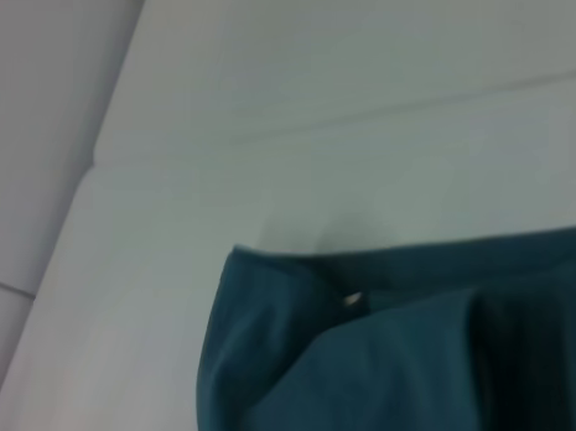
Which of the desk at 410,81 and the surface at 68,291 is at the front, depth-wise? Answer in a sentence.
From the camera's viewpoint, the closer of the desk at 410,81 and the surface at 68,291 is the desk at 410,81.

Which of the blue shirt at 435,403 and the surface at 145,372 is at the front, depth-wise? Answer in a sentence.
From the camera's viewpoint, the closer of the blue shirt at 435,403 and the surface at 145,372 is the blue shirt at 435,403.

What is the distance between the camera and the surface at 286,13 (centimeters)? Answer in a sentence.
The surface at 286,13 has a depth from the camera of 67 centimeters.

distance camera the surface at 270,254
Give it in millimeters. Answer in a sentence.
The z-distance from the camera to the surface at 270,254 is 539 millimeters.

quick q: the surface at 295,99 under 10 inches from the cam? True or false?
false

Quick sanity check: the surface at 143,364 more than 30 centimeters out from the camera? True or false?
true

